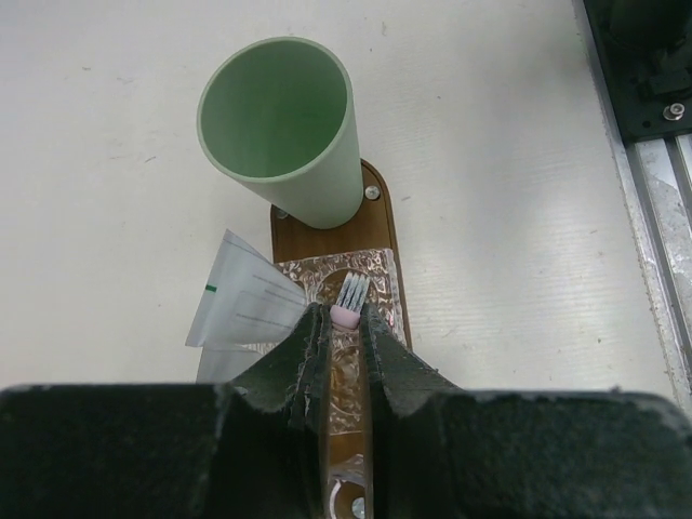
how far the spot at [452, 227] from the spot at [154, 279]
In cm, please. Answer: About 27.2 centimetres, straight-line.
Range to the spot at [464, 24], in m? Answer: 0.384 metres from the camera.
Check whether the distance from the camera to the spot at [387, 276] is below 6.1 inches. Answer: no
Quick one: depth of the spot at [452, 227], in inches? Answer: About 13.6 inches from the camera.
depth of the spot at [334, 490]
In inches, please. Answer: It's roughly 11.6 inches from the lens.
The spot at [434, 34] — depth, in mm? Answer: Somewhere near 388 millimetres.
